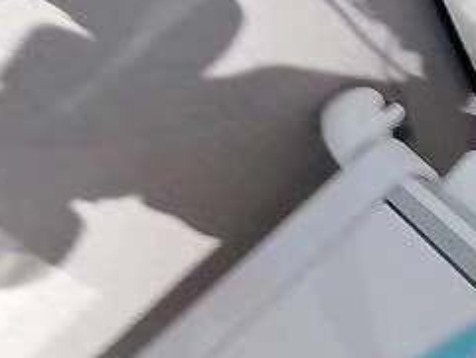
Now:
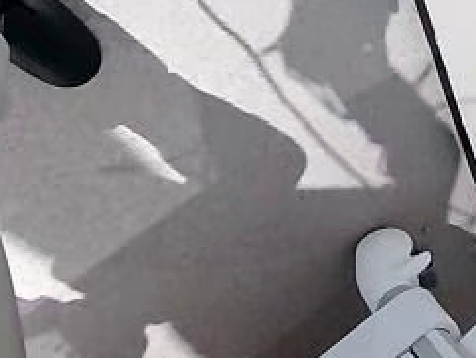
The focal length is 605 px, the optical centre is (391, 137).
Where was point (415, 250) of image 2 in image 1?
[386, 104]
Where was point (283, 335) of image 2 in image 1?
[255, 208]
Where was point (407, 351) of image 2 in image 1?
[383, 201]
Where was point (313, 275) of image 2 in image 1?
[276, 143]
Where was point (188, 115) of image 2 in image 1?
out of view
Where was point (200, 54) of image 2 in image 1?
out of view
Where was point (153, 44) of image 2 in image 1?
out of view
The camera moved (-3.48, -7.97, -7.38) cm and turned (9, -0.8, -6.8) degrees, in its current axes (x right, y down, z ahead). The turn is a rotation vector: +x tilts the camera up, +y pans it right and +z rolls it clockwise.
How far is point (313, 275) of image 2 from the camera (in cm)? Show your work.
Match in image 1: (276, 143)
Lens distortion: small
With the camera's turn undone = (276, 143) rotated by (-9, 0.8, 6.8) degrees = (278, 225)
Disparity in y = 225 - 275 = -50 px
Pixels from centre = 225 - 137 = 88 px
Depth = (focal length × move down - pixels from centre × move ahead) / disparity = (605 × (-7.97) - 88 × (-7.38)) / (-50) = (-4821.85 - (-649.44)) / (-50) = -4172.41 / (-50) = 83.4 cm
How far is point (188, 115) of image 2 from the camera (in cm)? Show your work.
Match in image 1: out of view, so can't triangulate
Depth ≈ 70.8 cm
